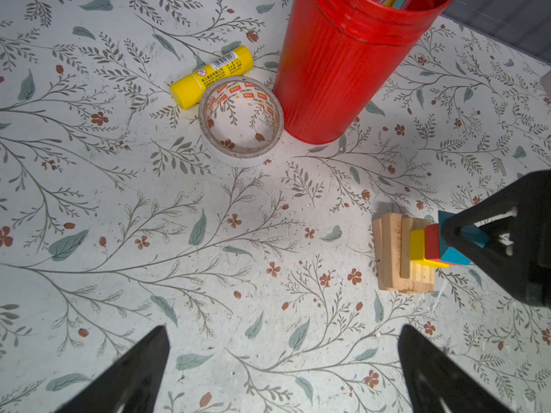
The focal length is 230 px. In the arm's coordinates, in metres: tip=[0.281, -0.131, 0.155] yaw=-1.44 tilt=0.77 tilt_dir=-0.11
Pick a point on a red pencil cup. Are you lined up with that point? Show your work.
Red pencil cup: pixel (350, 40)
Going straight down, the gripper lands at: (248, 303)
Error right in the picture ≈ 0.053 m
Error up in the picture ≈ 0.172 m
Picture right, in the arm's axes = (cos(yaw), sin(yaw)) = (cos(-1.44), sin(-1.44)) = (0.130, -0.991)
Picture up, in the arm's axes = (-sin(yaw), cos(yaw)) = (0.991, 0.130)
Move = error right × picture right + error up × picture up = 0.053 × (0.130, -0.991) + 0.172 × (0.991, 0.130) = (0.177, -0.030) m
Goal = tip + move = (0.281, -0.131) + (0.177, -0.030) = (0.458, -0.161) m
Distance to move = √(0.177² + (-0.030)²) = 0.180 m
Lined up (within 0.02 m)? 0.180 ≥ 0.02, so no
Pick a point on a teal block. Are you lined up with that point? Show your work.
Teal block: pixel (472, 233)
Going straight down, the gripper lands at: (248, 303)
Error right in the picture ≈ 0.159 m
Error up in the picture ≈ 0.053 m
Picture right, in the arm's axes = (cos(yaw), sin(yaw)) = (cos(-1.44), sin(-1.44)) = (0.130, -0.991)
Picture up, in the arm's axes = (-sin(yaw), cos(yaw)) = (0.991, 0.130)
Move = error right × picture right + error up × picture up = 0.159 × (0.130, -0.991) + 0.053 × (0.991, 0.130) = (0.073, -0.151) m
Goal = tip + move = (0.281, -0.131) + (0.073, -0.151) = (0.354, -0.282) m
Distance to move = √(0.073² + (-0.151)²) = 0.168 m
Lined up (within 0.02 m)? 0.168 ≥ 0.02, so no
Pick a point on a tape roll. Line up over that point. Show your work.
Tape roll: pixel (240, 109)
Going straight down, the gripper lands at: (248, 303)
Error right in the picture ≈ -0.018 m
Error up in the picture ≈ 0.203 m
Picture right, in the arm's axes = (cos(yaw), sin(yaw)) = (cos(-1.44), sin(-1.44)) = (0.130, -0.991)
Picture up, in the arm's axes = (-sin(yaw), cos(yaw)) = (0.991, 0.130)
Move = error right × picture right + error up × picture up = -0.018 × (0.130, -0.991) + 0.203 × (0.991, 0.130) = (0.199, 0.044) m
Goal = tip + move = (0.281, -0.131) + (0.199, 0.044) = (0.480, -0.087) m
Distance to move = √(0.199² + 0.044²) = 0.204 m
Lined up before moving (within 0.02 m)? 0.204 ≥ 0.02, so no
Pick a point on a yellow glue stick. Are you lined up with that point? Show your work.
Yellow glue stick: pixel (235, 63)
Going straight down, the gripper lands at: (248, 303)
Error right in the picture ≈ -0.025 m
Error up in the picture ≈ 0.239 m
Picture right, in the arm's axes = (cos(yaw), sin(yaw)) = (cos(-1.44), sin(-1.44)) = (0.130, -0.991)
Picture up, in the arm's axes = (-sin(yaw), cos(yaw)) = (0.991, 0.130)
Move = error right × picture right + error up × picture up = -0.025 × (0.130, -0.991) + 0.239 × (0.991, 0.130) = (0.234, 0.056) m
Goal = tip + move = (0.281, -0.131) + (0.234, 0.056) = (0.515, -0.075) m
Distance to move = √(0.234² + 0.056²) = 0.241 m
Lined up (within 0.02 m)? 0.241 ≥ 0.02, so no
